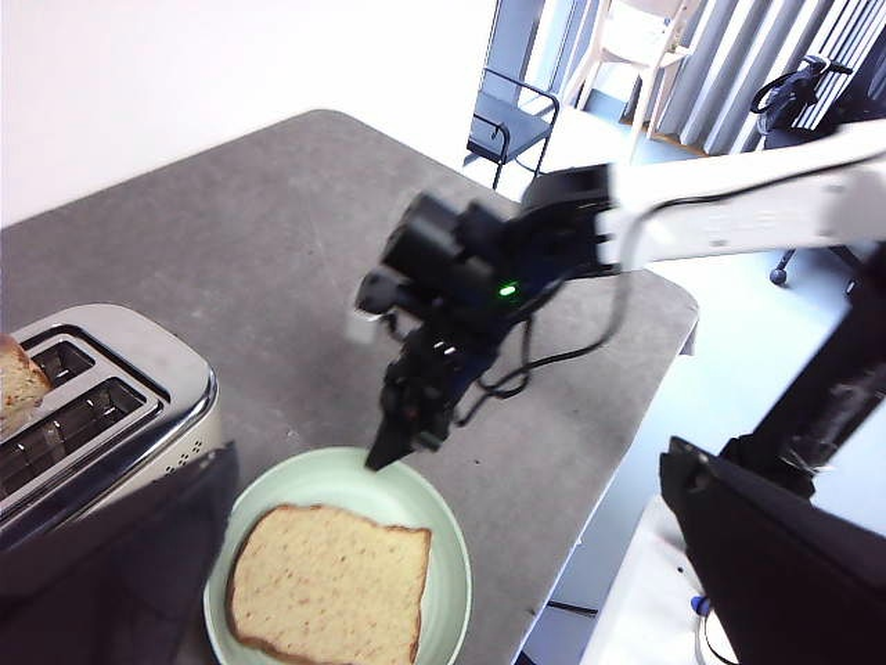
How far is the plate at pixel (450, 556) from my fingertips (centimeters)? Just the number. 43.7
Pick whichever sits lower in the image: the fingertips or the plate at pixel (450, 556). the plate at pixel (450, 556)
